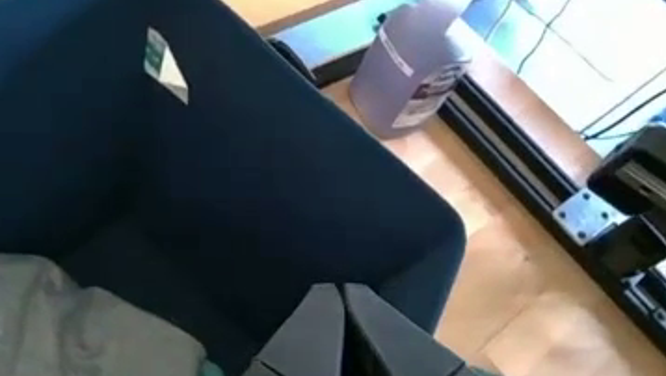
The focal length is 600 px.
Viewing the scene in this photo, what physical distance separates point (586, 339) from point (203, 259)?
42.2 cm

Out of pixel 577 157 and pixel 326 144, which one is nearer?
pixel 326 144

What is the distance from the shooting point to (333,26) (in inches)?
31.54

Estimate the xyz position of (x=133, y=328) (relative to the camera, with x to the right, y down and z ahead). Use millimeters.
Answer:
(-143, 100, 413)

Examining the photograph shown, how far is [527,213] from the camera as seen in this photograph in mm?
732

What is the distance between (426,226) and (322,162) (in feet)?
0.231

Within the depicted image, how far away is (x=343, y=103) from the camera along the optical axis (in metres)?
0.738

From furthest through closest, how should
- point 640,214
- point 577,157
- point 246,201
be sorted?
point 577,157 > point 246,201 > point 640,214

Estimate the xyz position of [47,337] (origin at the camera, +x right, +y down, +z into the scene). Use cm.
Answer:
(-18.3, 9.6, 36.5)

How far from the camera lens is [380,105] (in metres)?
0.693

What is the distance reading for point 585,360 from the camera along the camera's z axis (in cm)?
64.1

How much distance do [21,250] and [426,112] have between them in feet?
1.518

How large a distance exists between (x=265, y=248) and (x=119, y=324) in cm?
11.7

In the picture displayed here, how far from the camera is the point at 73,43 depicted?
338mm

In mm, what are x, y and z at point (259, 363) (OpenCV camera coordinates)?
(-9, 22, 73)

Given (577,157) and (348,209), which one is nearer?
(348,209)

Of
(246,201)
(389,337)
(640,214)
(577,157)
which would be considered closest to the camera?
(389,337)

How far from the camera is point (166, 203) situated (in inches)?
18.59

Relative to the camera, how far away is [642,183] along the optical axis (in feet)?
1.022

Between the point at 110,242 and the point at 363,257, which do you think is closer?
the point at 363,257

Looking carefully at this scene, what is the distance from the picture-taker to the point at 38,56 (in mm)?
325

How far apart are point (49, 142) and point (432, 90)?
0.415 m

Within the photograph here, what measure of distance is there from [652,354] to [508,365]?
7.43 inches
